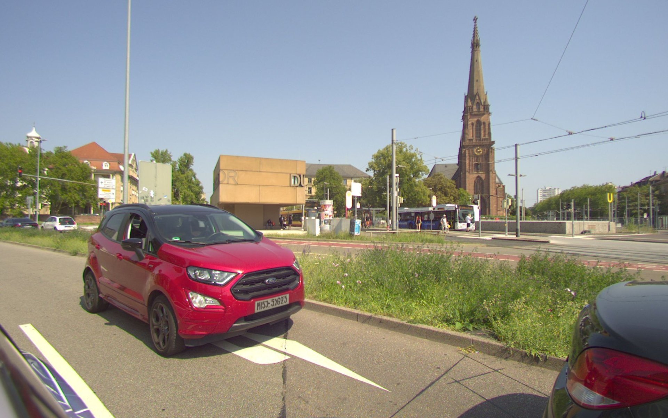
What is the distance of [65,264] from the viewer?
10.9m

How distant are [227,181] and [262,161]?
4.25 metres

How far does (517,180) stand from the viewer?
27.1 m

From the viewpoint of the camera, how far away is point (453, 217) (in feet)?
132

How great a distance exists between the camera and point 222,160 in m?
35.2

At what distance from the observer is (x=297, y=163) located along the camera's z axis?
1502 inches

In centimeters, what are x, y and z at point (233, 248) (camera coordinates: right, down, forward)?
(-111, 46, 405)

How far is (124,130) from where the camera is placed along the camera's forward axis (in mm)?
13793

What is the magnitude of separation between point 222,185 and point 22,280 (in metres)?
27.4

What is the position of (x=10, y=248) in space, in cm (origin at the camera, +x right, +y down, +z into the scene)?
(-1591, 196, 1737)

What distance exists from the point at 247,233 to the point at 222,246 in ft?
3.72

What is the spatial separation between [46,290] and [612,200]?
161 ft

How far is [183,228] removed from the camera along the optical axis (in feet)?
21.0

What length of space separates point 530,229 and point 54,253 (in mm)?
43137

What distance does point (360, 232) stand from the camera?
2085 cm

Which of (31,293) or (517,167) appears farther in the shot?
(517,167)

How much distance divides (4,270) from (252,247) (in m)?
10.2

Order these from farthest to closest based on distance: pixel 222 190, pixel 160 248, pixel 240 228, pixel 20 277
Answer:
pixel 222 190, pixel 20 277, pixel 240 228, pixel 160 248

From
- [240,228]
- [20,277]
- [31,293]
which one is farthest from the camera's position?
[20,277]

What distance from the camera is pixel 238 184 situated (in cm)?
3576

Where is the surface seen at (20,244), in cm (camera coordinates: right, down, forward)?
(-1617, 186, 1820)

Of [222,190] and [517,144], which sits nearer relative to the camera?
[517,144]
